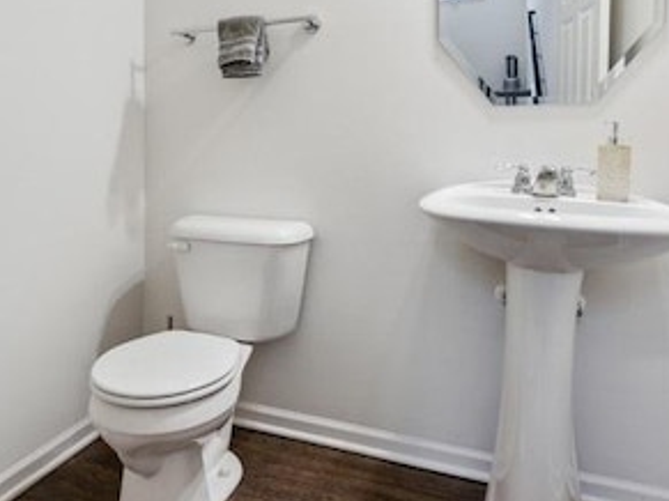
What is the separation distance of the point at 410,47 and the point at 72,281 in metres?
1.20

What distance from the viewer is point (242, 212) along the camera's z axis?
1.67 m

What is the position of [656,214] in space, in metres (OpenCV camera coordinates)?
(0.64, -0.09, 1.13)

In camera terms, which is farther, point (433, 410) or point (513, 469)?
point (433, 410)

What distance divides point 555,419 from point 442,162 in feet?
2.18

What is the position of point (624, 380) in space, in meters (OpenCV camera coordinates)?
(0.71, 0.30, 1.48)

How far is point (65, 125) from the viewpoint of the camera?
1392mm

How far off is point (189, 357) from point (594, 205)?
1.00 m

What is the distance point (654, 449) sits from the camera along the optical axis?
1.49 m

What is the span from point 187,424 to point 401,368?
0.68 m

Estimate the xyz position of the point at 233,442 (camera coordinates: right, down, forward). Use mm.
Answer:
(-337, 583, 1736)

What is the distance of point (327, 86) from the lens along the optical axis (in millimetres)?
1510

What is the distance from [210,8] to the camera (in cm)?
156

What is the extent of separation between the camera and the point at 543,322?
4.15ft

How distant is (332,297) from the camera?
1652 mm

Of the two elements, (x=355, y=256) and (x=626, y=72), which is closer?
(x=626, y=72)

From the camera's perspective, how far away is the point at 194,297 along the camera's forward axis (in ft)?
5.15

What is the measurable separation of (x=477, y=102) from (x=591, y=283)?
1.80 feet

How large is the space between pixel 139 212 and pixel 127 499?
2.84 feet

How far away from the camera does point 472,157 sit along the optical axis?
145cm

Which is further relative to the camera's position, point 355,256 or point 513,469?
point 355,256
